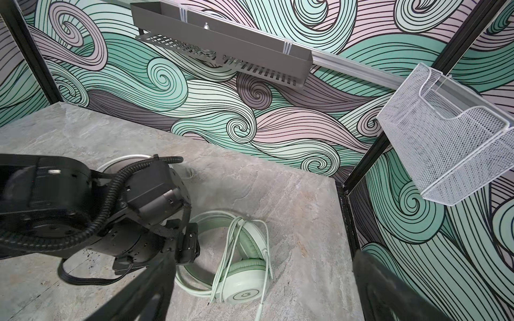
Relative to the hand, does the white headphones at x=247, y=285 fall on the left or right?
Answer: left
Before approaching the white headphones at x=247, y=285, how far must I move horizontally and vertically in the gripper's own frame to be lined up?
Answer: 2.8 cm to the left / 25.8 cm down
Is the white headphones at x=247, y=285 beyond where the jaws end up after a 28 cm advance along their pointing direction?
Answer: no
